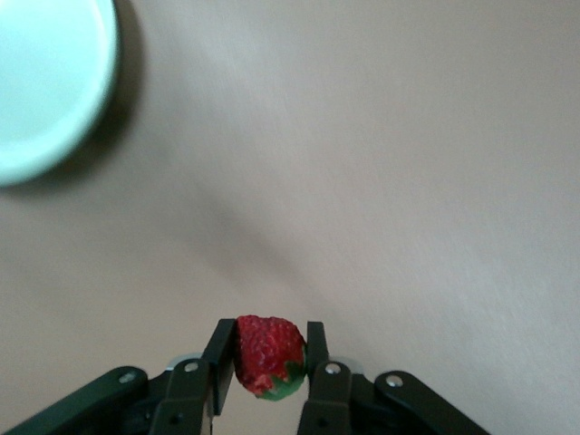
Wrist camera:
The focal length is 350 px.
**How much distance lies between pixel column 472, row 55 and pixel column 244, row 312, point to point? Answer in inches.**
9.2 in

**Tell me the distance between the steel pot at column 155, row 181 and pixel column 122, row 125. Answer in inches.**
Can't see any steel pot

**how far away is pixel column 60, row 152 from the camera in this shot
Answer in inches.**
9.4 in

